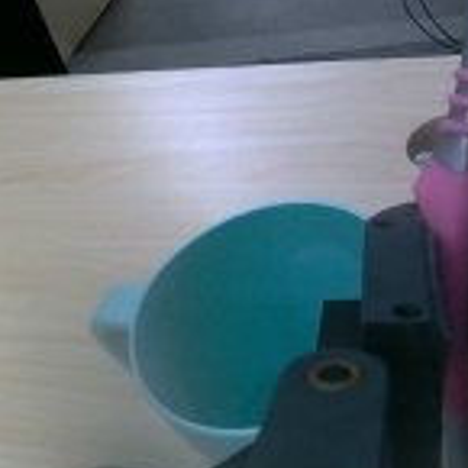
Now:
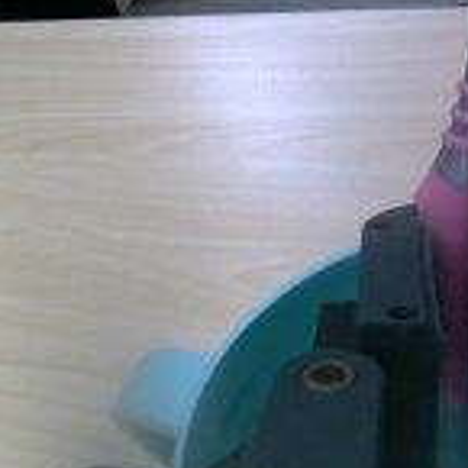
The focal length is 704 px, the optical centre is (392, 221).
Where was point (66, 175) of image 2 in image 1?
[37, 201]
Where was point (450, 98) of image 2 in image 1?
[335, 130]
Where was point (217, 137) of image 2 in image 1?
[158, 166]
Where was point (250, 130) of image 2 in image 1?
[183, 160]
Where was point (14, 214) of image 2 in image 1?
out of view
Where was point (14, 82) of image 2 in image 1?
out of view
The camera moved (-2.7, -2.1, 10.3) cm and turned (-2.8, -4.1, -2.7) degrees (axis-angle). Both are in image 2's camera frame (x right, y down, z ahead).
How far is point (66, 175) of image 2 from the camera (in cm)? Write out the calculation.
Match in image 1: (37, 201)
Lens distortion: small
With the camera's turn undone = (37, 201) rotated by (2.8, 4.1, 2.7) degrees = (99, 153)
Shift in x = 99 − 66 = 33 px
Pixels from centre = 99 − 392 = -293 px
Depth = (focal length × move right − pixels from centre × move ahead) ÷ shift = (704 × (-2.7) − (-293) × 10.3) ÷ 33 = (-1900.8 − (-3017.9)) ÷ 33 = 1117.1 ÷ 33 = 33.9 cm
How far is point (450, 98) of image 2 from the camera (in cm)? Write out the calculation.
Match in image 1: (335, 130)
Lens distortion: small
With the camera's turn undone = (335, 130) rotated by (2.8, 4.1, 2.7) degrees = (390, 94)
Shift in x = 390 − 450 = -60 px
Pixels from centre = 390 − 392 = -2 px
Depth = (focal length × move right − pixels from centre × move ahead) ÷ shift = (704 × (-2.7) − (-2) × 10.3) ÷ (-60) = (-1900.8 − (-20.6)) ÷ (-60) = -1880.2 ÷ (-60) = 31.3 cm
